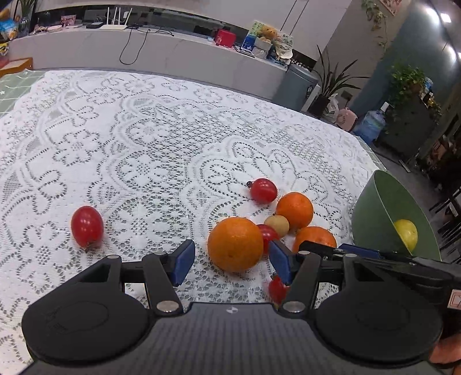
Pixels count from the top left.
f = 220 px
Q1. What's the small orange located at [236, 245]'s width?
a: 46 mm
b: 75 mm
A1. a: 46 mm

Q2. Tell me which of the pale round fruit located at [277, 221] and the small orange located at [236, 245] is more distant from the lens.
a: the pale round fruit
b: the small orange
A2. a: the pale round fruit

